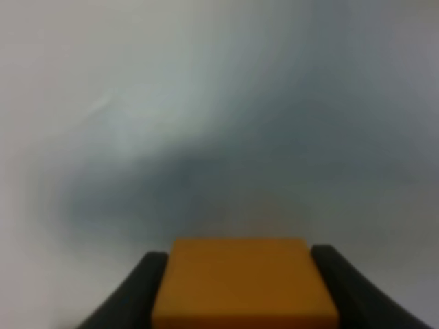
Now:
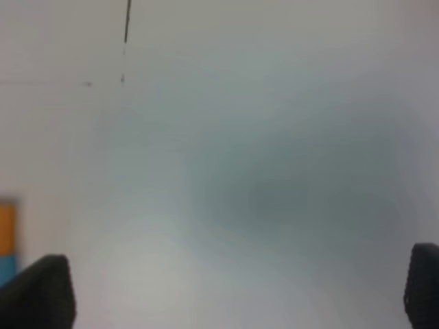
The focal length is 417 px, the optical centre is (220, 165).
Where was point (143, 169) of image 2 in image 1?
out of view
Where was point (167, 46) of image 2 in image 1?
out of view
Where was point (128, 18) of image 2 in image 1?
out of view
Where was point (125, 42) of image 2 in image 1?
out of view
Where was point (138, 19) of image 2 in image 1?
out of view
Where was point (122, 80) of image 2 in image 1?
out of view
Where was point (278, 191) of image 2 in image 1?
out of view
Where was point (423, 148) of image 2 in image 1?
out of view
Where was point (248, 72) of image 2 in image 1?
out of view
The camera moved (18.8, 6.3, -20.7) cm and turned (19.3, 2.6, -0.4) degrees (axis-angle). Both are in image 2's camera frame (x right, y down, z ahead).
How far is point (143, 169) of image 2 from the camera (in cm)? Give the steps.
Same point in image 1: out of view, so can't triangulate
Depth by eye ≈ 34.8 cm
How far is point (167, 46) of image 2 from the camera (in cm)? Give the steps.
Same point in image 1: out of view, so can't triangulate
Depth by eye ≈ 36.1 cm
